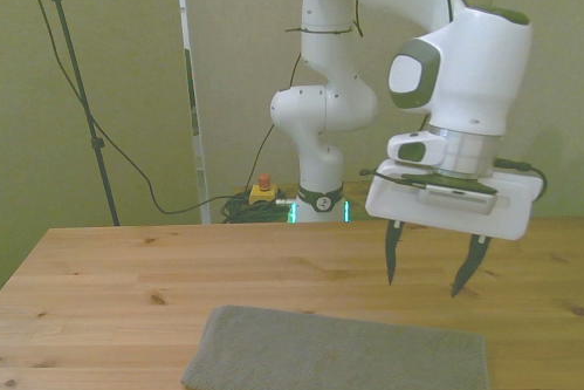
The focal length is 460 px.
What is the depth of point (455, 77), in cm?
51.5
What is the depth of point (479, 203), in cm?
57.0
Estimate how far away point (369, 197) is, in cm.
60.2
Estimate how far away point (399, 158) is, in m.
0.562
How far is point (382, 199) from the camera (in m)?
0.601
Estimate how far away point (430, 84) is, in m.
0.548
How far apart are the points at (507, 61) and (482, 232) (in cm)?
20.0
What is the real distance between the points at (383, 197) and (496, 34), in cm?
21.2
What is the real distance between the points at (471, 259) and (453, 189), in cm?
9.9
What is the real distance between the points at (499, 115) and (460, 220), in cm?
13.2
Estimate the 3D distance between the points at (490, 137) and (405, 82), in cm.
12.7
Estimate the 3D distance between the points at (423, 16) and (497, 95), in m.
0.273
